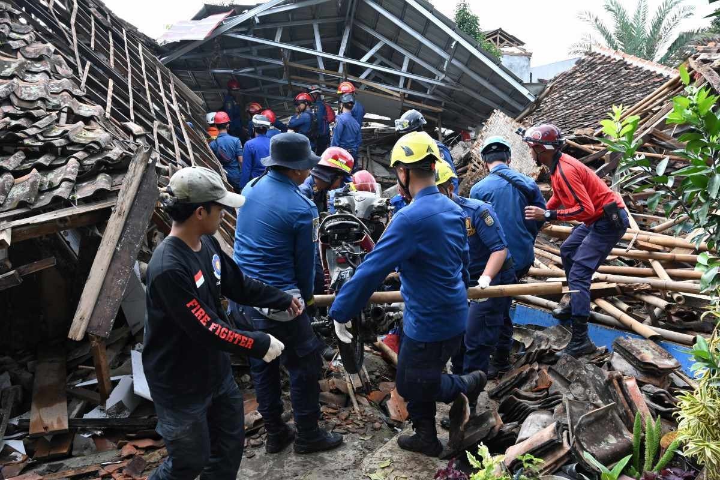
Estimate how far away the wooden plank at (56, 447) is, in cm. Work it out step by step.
Endpoints: (33, 449), (72, 443)
Physical size ≈ 32.4 cm
Apparent size = √((72 − 33)² + (449 − 443)²) = 39 px
Focal length ≈ 530 px
Depth = focal length × physical size / apparent size = 530 × 32.4 / 39 = 440.3 cm
